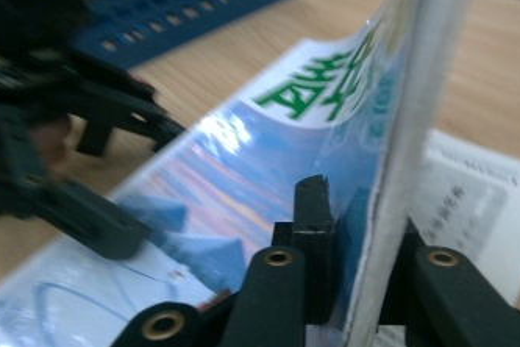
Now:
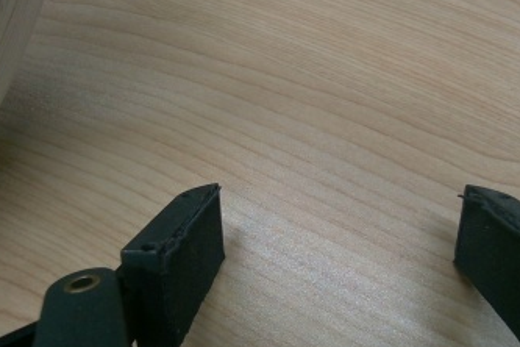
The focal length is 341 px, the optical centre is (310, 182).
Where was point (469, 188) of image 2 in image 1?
on the gripper
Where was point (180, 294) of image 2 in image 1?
on the gripper
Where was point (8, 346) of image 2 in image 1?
on the gripper
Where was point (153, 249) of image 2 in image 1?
on the gripper
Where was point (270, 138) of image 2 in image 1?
hidden
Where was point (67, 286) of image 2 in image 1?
on the gripper
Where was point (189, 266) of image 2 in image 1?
on the gripper
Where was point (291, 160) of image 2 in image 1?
hidden
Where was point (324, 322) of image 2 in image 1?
out of view
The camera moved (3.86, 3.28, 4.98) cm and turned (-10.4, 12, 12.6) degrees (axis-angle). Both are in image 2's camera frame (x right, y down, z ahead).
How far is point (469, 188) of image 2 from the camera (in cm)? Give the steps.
In image 1: it moves with the camera, so can't triangulate
Depth ~ 8.4 cm
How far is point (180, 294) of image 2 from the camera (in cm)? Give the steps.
In image 1: it moves with the camera, so can't triangulate
Depth ~ 6.5 cm
